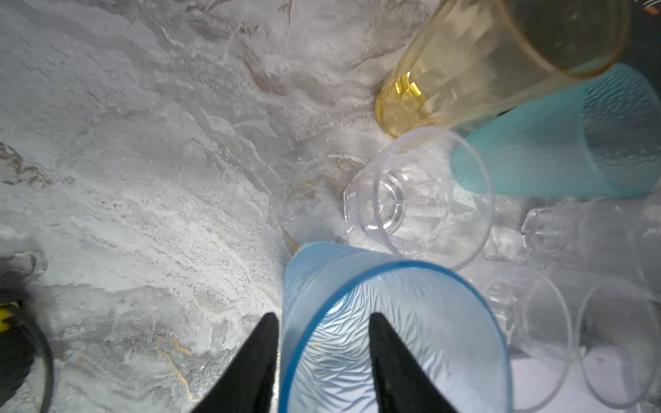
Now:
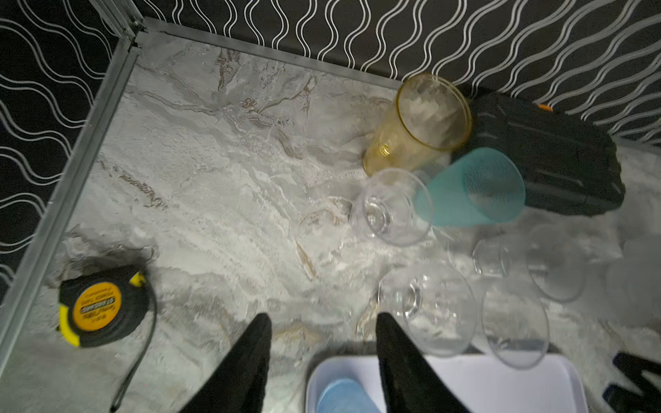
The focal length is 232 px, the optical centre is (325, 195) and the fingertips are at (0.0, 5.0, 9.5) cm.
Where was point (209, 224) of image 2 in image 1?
[133, 208]
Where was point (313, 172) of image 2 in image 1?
[304, 117]
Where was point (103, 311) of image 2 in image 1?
out of view
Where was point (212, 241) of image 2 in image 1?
[142, 236]
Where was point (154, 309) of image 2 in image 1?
[45, 355]
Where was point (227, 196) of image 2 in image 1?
[161, 159]
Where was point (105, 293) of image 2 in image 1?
out of view
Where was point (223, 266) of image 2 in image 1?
[166, 273]
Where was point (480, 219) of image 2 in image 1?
[591, 190]
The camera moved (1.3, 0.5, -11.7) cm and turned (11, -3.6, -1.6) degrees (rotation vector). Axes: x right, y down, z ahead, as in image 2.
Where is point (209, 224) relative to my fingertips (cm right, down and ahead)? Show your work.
Match in image 1: (133, 208)
Lens distortion: small
Without the rotation = (133, 208) rotated by (-11, 3.6, 1.6) degrees = (151, 247)
Parallax in x = 151 - 209 = -58 px
Pixels from centre = 151 - 325 = -174 px
Depth = (focal length * move right - pixels from centre * move ahead) / parallax = (232 * 1.3 - (-174) * (-11.7)) / (-58) = (301.6 - 2035.8) / (-58) = -1734.2 / (-58) = 29.9 cm
Right of the camera ~ -15.0 cm
Down from the camera ~ 3.6 cm
From the fingertips = (right, down, depth) - fingertips = (-15.0, 3.6, 29.9) - (0.0, 5.0, 9.5) = (-15.0, -1.4, 20.4) cm
Between the fingers? no
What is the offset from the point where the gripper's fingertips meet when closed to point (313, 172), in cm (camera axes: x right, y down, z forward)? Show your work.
Match in image 1: (304, 117)
Lens distortion: small
Without the rotation = (304, 117) rotated by (-11, 3.6, 1.6) degrees = (321, 164)
Parallax in x = 321 - 313 = 8 px, too small to triangulate
Depth by eye ~ 34.3 cm
Right of the camera ~ -1.8 cm
Down from the camera ~ -3.1 cm
From the fingertips = (right, down, depth) - fingertips = (-1.8, -3.1, 34.3) - (0.0, 5.0, 9.5) = (-1.8, -8.1, 24.8) cm
Between the fingers? no
